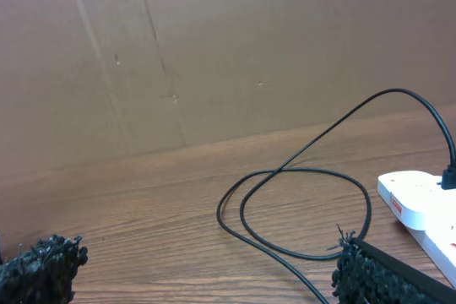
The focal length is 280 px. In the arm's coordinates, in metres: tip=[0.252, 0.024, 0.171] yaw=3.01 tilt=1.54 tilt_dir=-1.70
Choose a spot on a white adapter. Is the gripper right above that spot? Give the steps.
White adapter: pixel (438, 212)
Where the gripper would land: below the picture
Gap right in the picture: about 0.188 m
Gap up in the picture: about 0.134 m
Picture right, in the arm's axes = (cos(yaw), sin(yaw)) = (cos(3.01), sin(3.01)) = (-0.991, 0.131)
Picture up, in the arm's axes = (-sin(yaw), cos(yaw)) = (-0.131, -0.991)
Move = gap right * picture right + gap up * picture up = 0.188 * (-0.991, 0.131) + 0.134 * (-0.131, -0.991) = (-0.204, -0.108) m
Target = tip + move = (0.252, 0.024) + (-0.204, -0.108) = (0.048, -0.084) m
Length of the move = sqrt((-0.204)^2 + (-0.108)^2) = 0.231 m
Lined up (within 0.02 m)? 0.231 >= 0.02, so no
